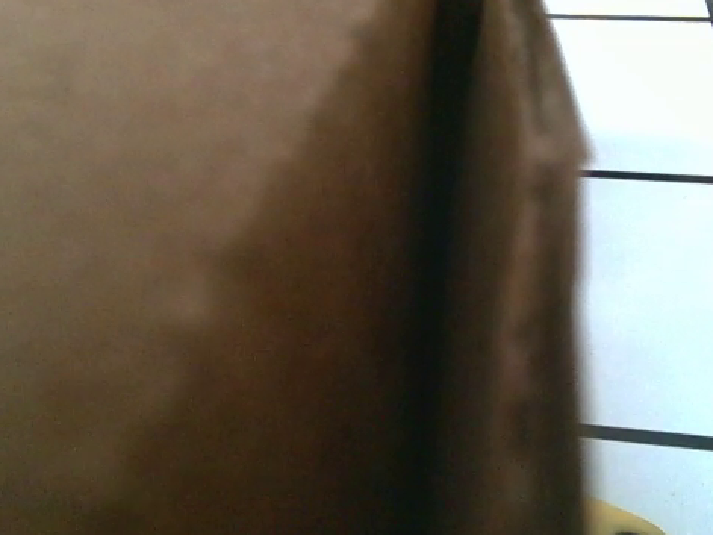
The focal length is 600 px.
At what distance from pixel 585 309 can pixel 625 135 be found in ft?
0.276

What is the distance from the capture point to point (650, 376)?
0.582 ft

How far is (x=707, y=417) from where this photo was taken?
169 mm

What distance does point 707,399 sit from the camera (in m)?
0.172

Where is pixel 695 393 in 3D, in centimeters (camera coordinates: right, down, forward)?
(10.1, 3.7, 17.3)

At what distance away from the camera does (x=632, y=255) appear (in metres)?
0.201

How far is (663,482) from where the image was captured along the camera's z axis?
6.33 inches

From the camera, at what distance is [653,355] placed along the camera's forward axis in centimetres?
18.1

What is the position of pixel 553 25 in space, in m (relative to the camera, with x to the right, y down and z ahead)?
(0.093, -0.114, 0.274)

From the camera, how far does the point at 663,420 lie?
0.170m

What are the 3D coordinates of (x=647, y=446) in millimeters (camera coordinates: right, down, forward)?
(83, 51, 167)

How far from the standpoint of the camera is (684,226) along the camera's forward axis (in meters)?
0.205

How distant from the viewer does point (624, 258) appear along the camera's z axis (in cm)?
20.1
